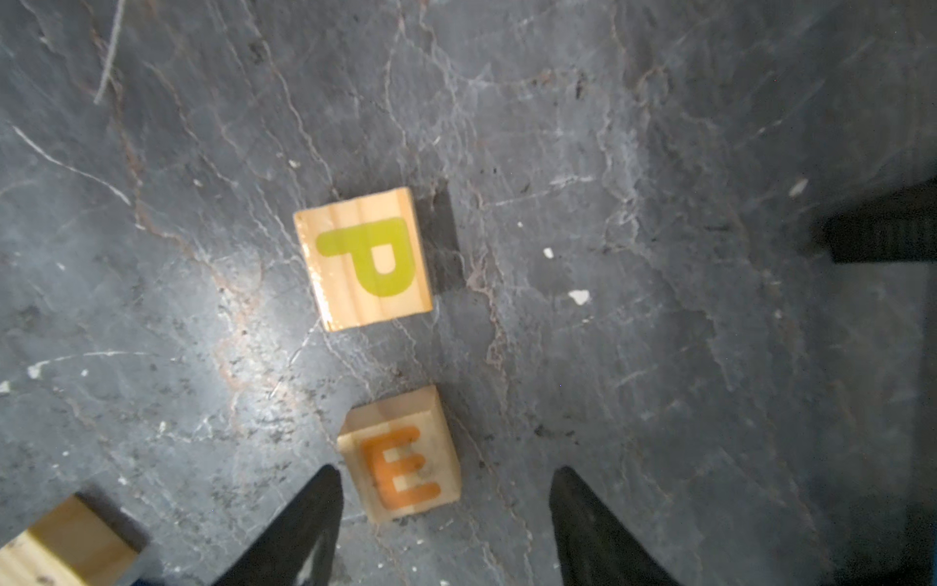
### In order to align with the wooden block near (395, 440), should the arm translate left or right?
left

